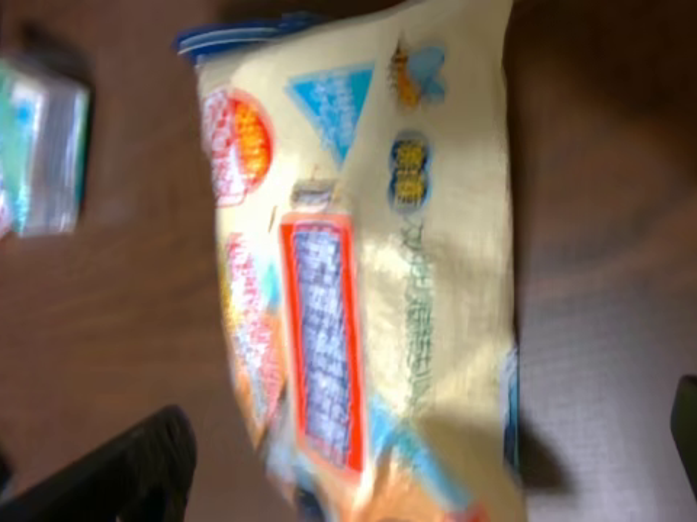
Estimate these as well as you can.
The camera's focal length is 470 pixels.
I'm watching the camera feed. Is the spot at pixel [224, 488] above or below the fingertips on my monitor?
Below.
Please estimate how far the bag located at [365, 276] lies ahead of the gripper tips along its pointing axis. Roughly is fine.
Roughly 2 inches.
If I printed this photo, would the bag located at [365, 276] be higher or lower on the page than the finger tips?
Higher.
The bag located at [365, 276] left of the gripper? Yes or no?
Yes.
